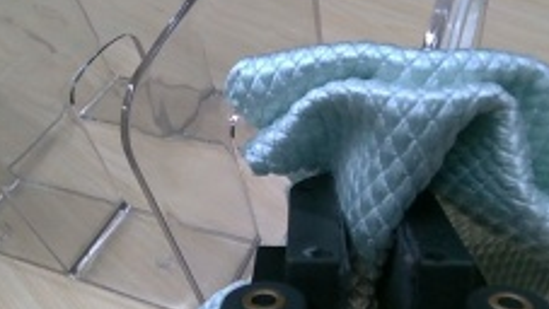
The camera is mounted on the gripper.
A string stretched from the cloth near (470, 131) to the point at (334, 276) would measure 4 centimeters.
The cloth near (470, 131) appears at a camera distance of 9 centimeters.
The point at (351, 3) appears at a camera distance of 39 centimeters.
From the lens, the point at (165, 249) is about 26 centimeters away.
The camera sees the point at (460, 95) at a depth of 8 centimeters.
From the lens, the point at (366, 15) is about 38 centimeters away.
